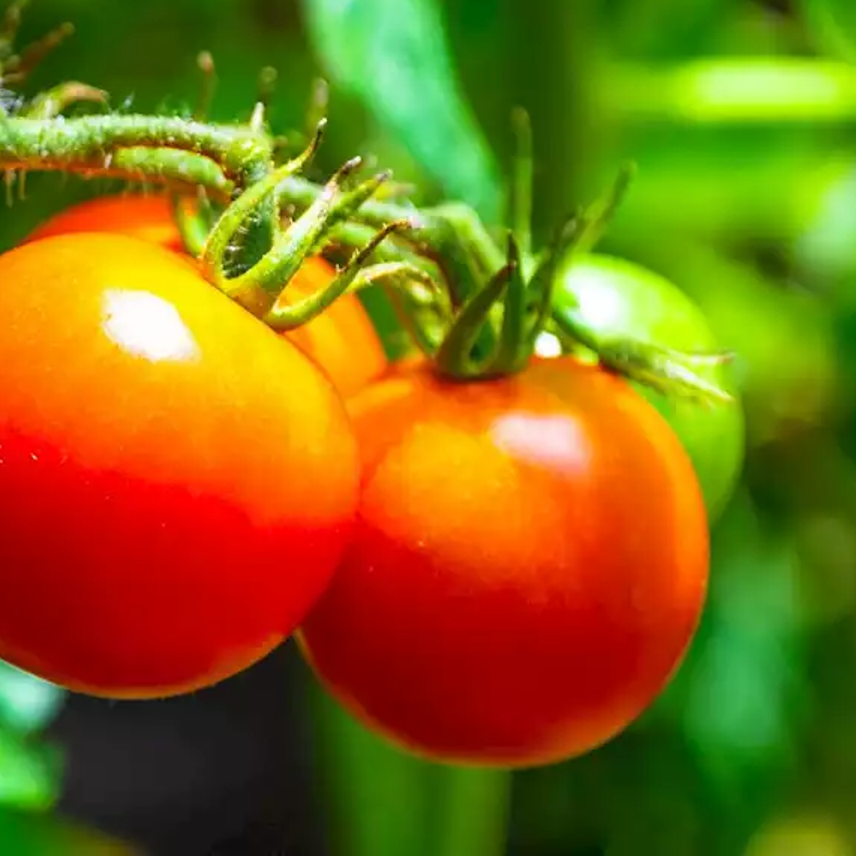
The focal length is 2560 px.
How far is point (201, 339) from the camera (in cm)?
31.1
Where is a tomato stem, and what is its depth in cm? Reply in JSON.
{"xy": [8, 155], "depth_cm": 31.1}
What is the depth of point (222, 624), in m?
0.315
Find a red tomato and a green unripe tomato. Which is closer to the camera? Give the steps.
Red tomato: at (116, 469), depth ≈ 30.7 cm
Green unripe tomato: at (670, 329), depth ≈ 37.3 cm
Compare the depths: 30.7 < 37.3
Closer to the camera: red tomato
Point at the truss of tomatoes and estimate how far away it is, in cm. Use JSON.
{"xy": [177, 459], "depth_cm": 30.7}
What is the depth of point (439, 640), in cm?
33.4
